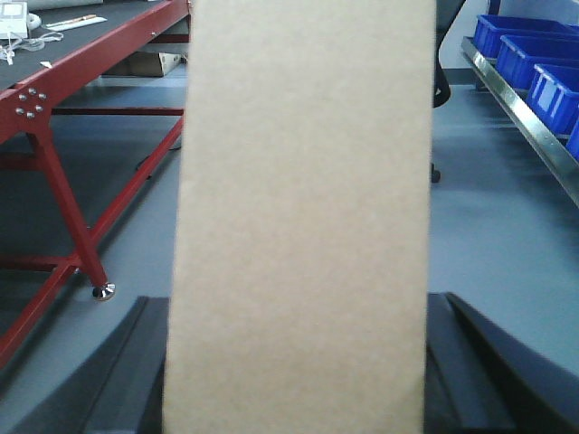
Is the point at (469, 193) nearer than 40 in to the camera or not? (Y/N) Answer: N
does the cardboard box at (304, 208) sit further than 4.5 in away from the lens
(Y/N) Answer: N
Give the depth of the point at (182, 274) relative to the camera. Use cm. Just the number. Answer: 8.2
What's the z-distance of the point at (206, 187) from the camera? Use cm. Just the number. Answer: 8.3
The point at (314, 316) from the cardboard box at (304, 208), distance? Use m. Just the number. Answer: 0.019
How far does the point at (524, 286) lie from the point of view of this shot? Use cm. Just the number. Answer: 136.8
